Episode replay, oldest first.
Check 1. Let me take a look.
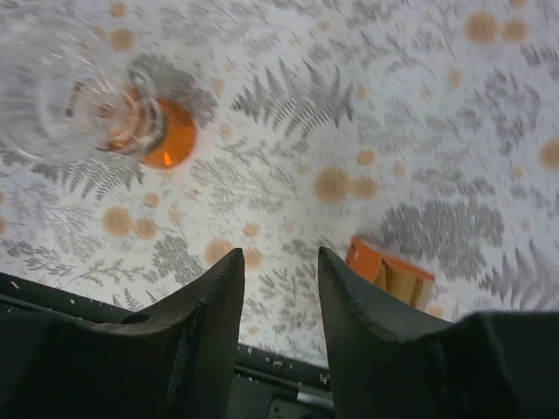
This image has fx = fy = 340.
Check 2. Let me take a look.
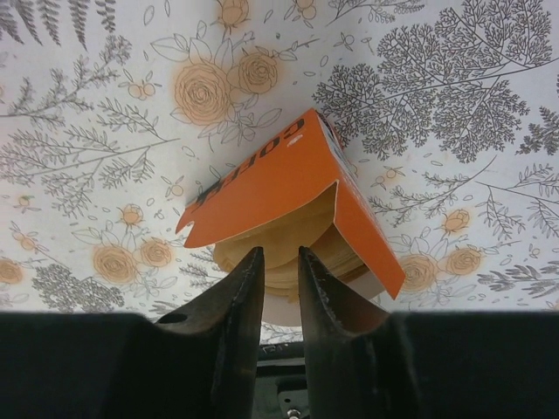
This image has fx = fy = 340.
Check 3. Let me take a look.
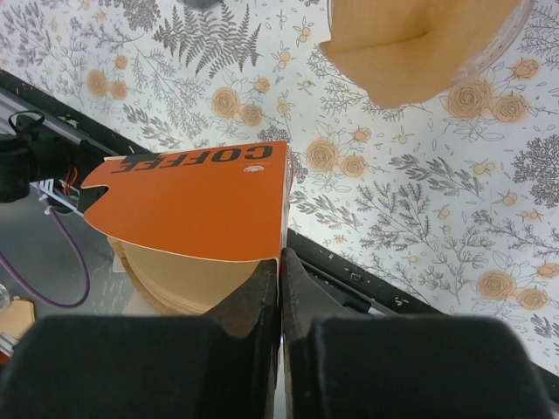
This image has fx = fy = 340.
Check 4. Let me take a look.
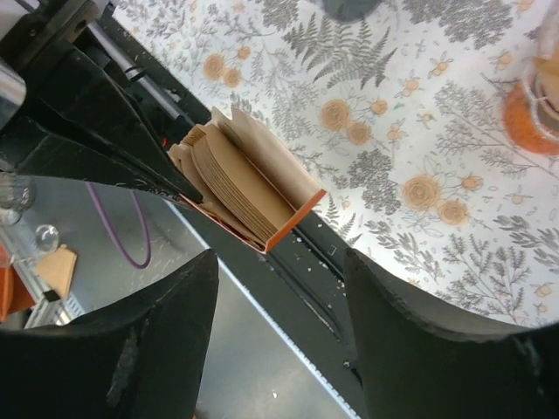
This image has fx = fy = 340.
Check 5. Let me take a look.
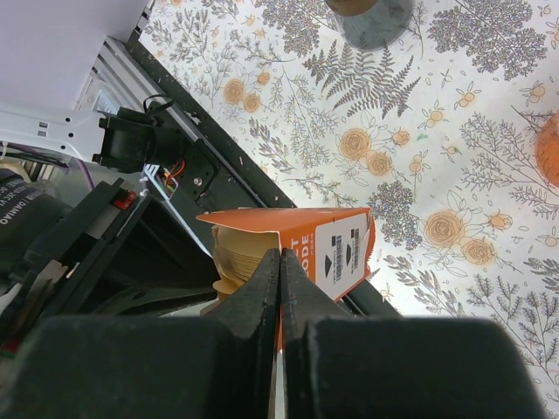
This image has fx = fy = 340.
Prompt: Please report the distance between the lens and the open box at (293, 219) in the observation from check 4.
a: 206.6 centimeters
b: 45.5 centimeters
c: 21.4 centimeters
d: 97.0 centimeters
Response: c: 21.4 centimeters

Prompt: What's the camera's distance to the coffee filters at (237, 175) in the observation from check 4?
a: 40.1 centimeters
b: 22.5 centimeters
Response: b: 22.5 centimeters

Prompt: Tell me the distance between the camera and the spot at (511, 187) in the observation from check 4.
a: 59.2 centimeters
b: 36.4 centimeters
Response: b: 36.4 centimeters

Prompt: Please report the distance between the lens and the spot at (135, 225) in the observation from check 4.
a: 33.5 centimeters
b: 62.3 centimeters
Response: b: 62.3 centimeters

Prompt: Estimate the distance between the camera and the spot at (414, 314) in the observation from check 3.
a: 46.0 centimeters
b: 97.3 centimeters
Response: a: 46.0 centimeters

